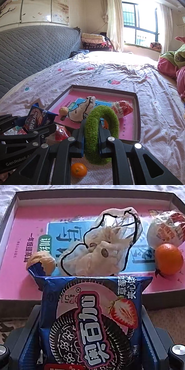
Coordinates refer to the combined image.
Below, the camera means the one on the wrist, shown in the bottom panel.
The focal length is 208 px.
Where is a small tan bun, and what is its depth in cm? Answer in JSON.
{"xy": [41, 261], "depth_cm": 23.0}
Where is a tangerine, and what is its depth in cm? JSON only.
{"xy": [168, 258], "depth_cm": 24.0}
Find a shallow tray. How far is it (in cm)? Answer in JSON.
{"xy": [1, 235], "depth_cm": 26.6}
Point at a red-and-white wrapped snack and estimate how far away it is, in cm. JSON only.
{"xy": [169, 229], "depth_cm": 26.1}
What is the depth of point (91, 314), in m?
0.09
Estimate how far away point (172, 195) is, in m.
0.37
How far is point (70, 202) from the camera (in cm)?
36.2
